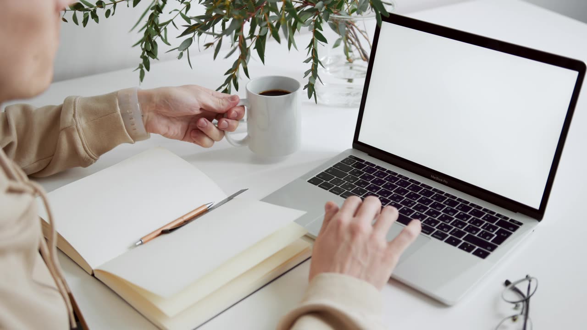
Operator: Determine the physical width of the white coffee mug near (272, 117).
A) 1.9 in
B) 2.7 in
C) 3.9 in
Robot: B) 2.7 in
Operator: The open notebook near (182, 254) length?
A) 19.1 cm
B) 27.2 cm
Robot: B) 27.2 cm
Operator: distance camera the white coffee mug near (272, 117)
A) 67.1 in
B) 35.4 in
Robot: B) 35.4 in
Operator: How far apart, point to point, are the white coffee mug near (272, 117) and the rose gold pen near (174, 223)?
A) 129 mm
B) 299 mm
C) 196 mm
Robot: C) 196 mm
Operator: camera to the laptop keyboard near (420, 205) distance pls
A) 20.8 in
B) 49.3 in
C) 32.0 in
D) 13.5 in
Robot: C) 32.0 in
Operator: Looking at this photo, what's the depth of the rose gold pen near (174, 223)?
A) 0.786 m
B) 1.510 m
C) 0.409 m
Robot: A) 0.786 m
